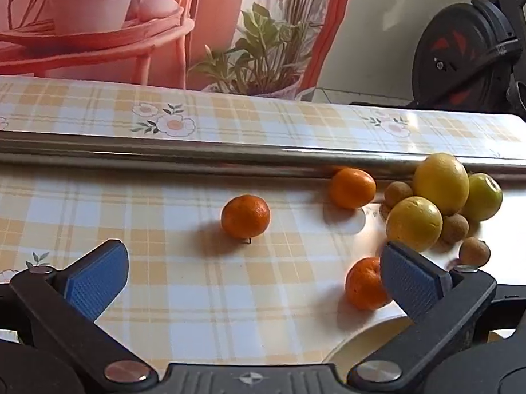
The tangerine at (244, 215) from the exercise bike at (517, 43), distance? [mm] No need to be exact. Digits only.
1107

26 mm: is the tangerine wider than that? Reply YES or NO.
YES.

The tangerine and the exercise bike: which of them is farther from the lens?
exercise bike

